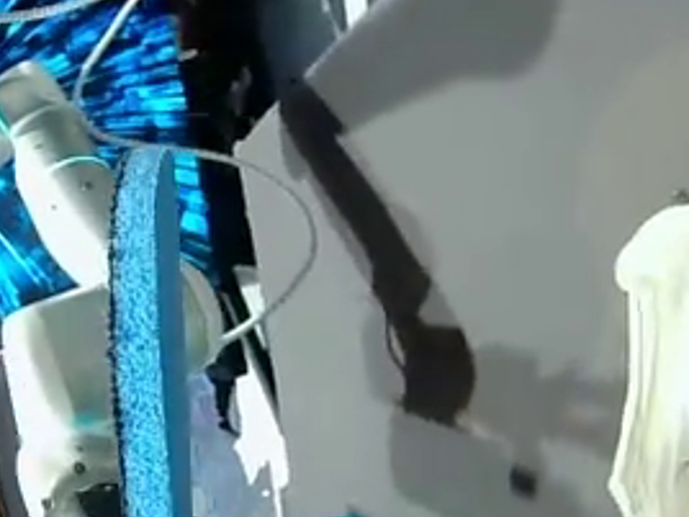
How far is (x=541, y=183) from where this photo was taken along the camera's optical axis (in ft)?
1.304

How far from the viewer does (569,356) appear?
38.4 cm

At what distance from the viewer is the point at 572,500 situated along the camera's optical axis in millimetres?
374

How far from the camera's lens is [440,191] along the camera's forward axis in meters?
0.505

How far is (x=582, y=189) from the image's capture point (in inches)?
14.24

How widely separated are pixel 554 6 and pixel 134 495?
1.334 feet

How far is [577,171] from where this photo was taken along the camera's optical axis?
1.191 ft

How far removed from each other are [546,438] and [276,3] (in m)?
2.503

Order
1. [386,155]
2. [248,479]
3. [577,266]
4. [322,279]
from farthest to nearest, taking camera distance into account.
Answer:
[248,479], [322,279], [386,155], [577,266]

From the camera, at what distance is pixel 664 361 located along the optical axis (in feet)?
0.783

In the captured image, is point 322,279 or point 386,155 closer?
point 386,155

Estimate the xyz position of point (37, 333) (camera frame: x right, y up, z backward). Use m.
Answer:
(-0.218, -0.047, -0.343)

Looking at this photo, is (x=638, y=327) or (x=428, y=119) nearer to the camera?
(x=638, y=327)

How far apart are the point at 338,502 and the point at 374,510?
0.117 metres

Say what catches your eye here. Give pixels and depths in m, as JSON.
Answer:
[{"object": "insole", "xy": [150, 500], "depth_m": 0.062}]

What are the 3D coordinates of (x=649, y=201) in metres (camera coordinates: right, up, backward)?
(0.198, 0.047, -0.312)

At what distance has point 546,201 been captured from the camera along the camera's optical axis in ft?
1.295

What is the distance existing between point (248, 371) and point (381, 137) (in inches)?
113.04
